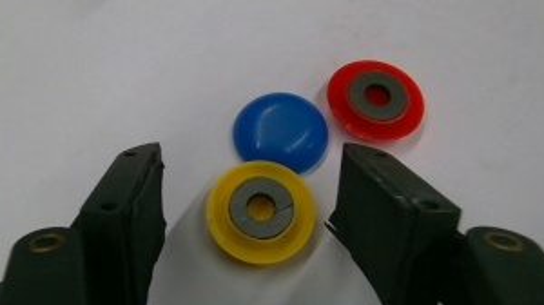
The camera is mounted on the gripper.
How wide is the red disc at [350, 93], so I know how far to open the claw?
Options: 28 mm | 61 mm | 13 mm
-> 28 mm
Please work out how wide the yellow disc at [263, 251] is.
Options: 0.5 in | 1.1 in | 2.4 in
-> 1.1 in
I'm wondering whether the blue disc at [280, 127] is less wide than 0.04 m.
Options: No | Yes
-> Yes
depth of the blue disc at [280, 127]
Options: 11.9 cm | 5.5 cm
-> 11.9 cm
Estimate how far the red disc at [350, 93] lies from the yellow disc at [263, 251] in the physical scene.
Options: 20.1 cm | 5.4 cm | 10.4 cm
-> 5.4 cm
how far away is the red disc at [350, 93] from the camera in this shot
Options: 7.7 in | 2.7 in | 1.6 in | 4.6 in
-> 4.6 in
